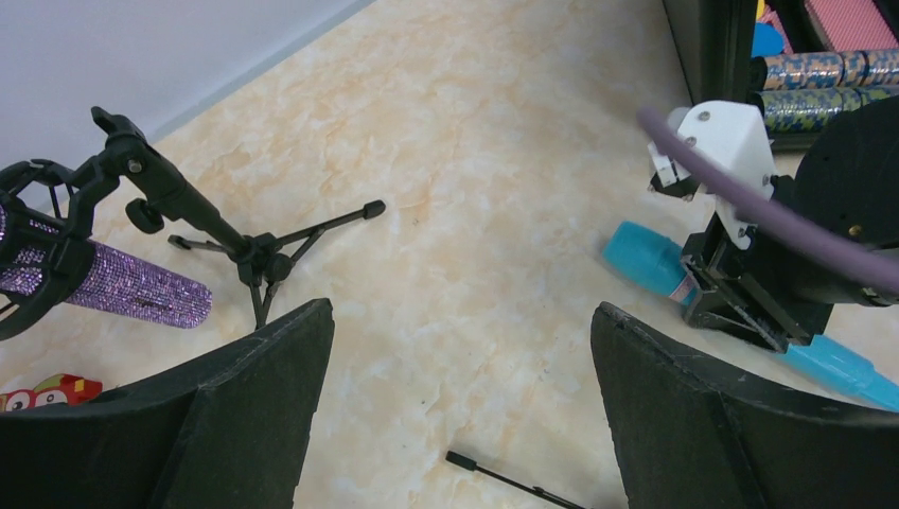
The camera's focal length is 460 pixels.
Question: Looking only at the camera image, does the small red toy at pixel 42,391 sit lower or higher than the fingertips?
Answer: Lower.

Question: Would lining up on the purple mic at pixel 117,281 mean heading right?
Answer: No.

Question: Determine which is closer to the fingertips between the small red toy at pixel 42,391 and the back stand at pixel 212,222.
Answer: The back stand.

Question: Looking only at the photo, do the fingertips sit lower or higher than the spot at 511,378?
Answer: Higher.

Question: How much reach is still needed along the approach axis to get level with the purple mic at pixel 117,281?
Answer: Approx. 8.2 cm.

